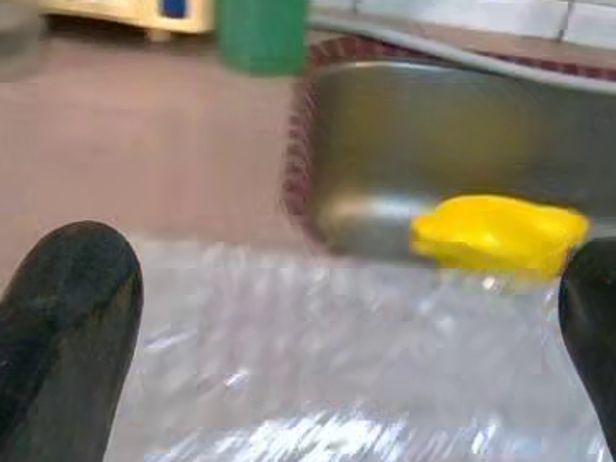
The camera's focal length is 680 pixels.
Query: How far from the point at (353, 433) is the point at (456, 446) (mm)? Just the number.
Result: 28
Query: dist the point at (221, 110) to the point at (9, 68) (mm)? Just the number.
Result: 126
Query: What is the range offset of the point at (221, 110) behind the point at (456, 446) (mm)? Just the number.
Result: 215
Query: camera to the point at (353, 433) distance pls
Use mm. Just the number.
Result: 180
Query: Straight-line distance, the point at (265, 55) to the point at (429, 275) (mm)? Just the number.
Result: 243
Query: What's the depth of the point at (9, 68) in this frame (mm)? Just the number.
Result: 389
